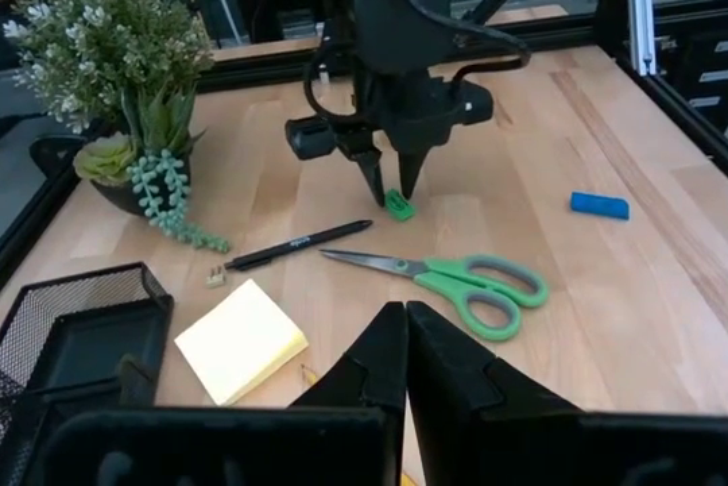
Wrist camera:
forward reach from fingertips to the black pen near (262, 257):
280 mm
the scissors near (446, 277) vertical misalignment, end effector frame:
90 mm down
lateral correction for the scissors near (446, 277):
right
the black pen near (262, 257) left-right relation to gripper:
left
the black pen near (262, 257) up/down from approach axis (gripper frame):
91 mm down
